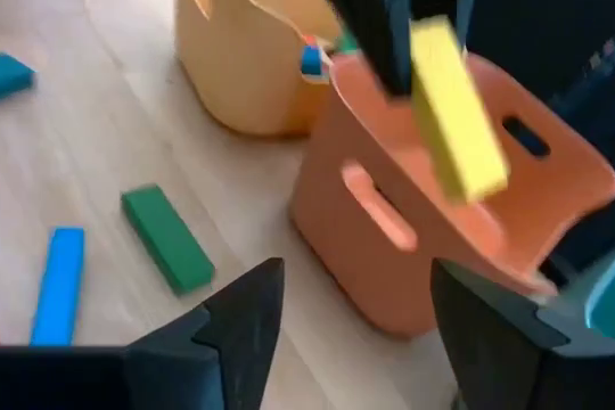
- Suppose a lens blur is added that grows stronger with distance from the camera. Which of the green bar at pixel (179, 256) or the yellow bar block at pixel (458, 132) would be more blurred?
= the green bar
- In which direction, leftward or rightward from the camera, would a sideways sweep of the slim blue bar at pixel (55, 318) bring it into contact with the green bar at pixel (179, 256)?
= rightward
- A person facing toward the camera: which side of the yellow bar block at pixel (458, 132) is the green bar at pixel (179, 256) on for them, left or right?
= right
- Placing cropped thumbnails of the yellow bar block at pixel (458, 132) and the slim blue bar at pixel (55, 318) side by side in their original left-to-right order, which would be at the left end, the slim blue bar at pixel (55, 318) or the yellow bar block at pixel (458, 132)?
= the slim blue bar
